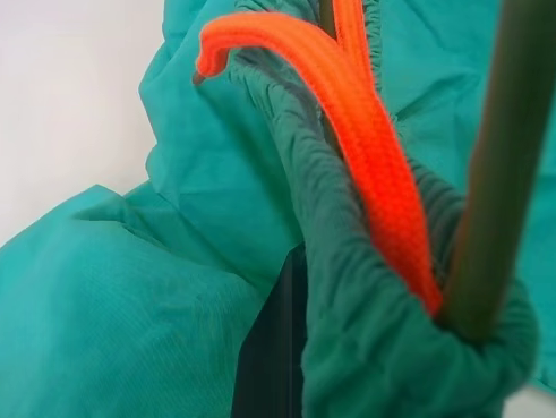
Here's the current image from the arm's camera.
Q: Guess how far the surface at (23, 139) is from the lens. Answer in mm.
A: 224
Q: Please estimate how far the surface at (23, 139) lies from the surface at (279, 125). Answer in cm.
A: 20.1
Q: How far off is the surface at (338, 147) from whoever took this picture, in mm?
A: 63
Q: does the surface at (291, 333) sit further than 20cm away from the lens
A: no
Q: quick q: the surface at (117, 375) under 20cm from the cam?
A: yes
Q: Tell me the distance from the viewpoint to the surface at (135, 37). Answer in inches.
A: 8.5
